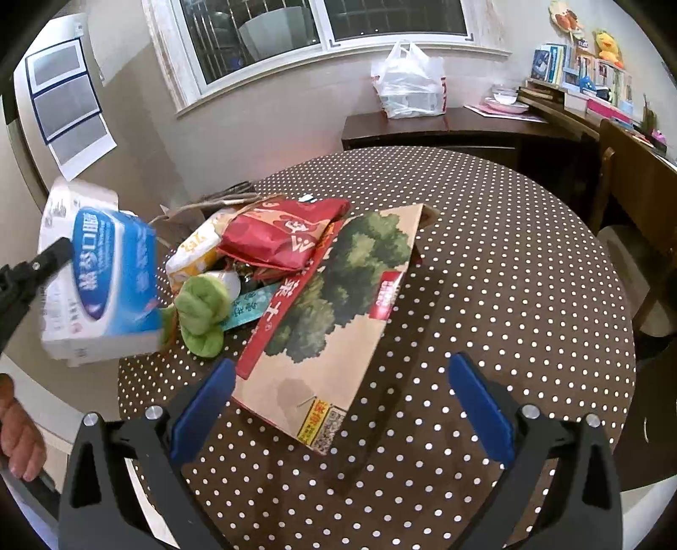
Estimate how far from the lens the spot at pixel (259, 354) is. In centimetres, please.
14.2 cm

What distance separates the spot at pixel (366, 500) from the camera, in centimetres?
10.1 cm

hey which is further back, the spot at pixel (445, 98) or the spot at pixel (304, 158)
the spot at pixel (304, 158)

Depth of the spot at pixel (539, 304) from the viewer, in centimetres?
15.3 cm

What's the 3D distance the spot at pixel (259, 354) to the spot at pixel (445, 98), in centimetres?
102.6 cm

